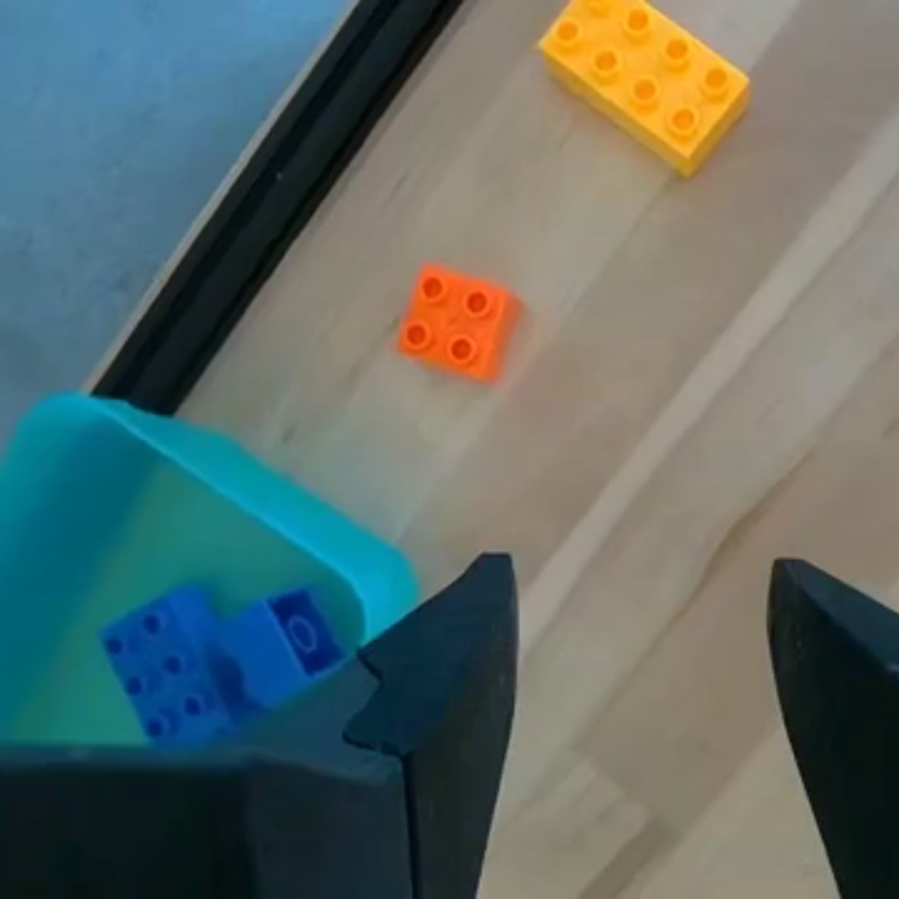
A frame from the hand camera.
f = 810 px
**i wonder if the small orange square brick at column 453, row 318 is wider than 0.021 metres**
yes

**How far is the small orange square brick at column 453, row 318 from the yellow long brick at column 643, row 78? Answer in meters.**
around 0.099 metres

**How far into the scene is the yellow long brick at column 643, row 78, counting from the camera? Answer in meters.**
around 0.261 metres

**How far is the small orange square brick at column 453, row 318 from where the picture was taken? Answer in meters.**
around 0.272 metres

